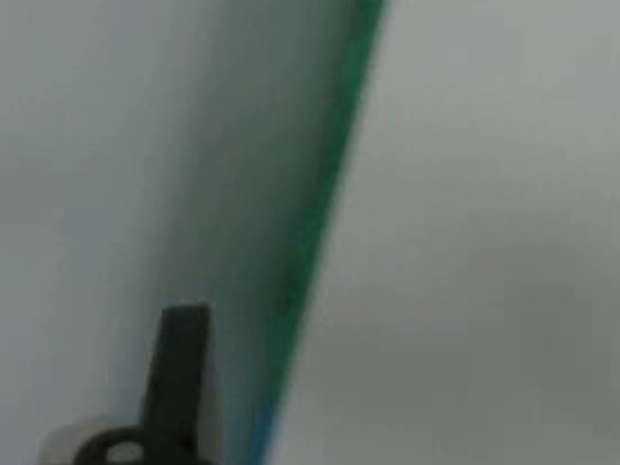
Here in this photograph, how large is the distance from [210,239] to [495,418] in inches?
10.51

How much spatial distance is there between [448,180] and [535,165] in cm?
3.3

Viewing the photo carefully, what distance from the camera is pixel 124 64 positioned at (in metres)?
0.62

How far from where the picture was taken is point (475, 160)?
49.5 centimetres

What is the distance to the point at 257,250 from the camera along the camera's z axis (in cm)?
75.6

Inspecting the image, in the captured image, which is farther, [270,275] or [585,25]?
[270,275]

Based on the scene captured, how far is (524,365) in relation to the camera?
0.48 metres

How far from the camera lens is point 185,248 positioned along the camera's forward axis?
2.298 feet

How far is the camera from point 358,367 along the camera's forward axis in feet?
1.67

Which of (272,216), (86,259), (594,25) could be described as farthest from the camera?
(272,216)

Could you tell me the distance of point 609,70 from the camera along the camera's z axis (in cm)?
47.5

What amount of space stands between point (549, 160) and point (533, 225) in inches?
0.94

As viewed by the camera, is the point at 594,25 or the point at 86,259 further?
the point at 86,259

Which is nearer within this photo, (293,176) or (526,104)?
(526,104)

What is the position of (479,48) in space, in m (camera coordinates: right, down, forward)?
(0.062, -0.068, 0.497)

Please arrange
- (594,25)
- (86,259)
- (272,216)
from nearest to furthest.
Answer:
(594,25) < (86,259) < (272,216)

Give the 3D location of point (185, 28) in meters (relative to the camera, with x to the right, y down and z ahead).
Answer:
(-0.061, -0.100, 0.655)

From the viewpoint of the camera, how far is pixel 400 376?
50.3cm

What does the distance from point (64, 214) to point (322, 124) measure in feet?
0.69

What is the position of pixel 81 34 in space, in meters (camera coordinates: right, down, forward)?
(-0.101, -0.088, 0.597)

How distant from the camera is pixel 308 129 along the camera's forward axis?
77.0 cm

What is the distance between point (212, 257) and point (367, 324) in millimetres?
225

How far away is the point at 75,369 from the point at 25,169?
0.11 meters
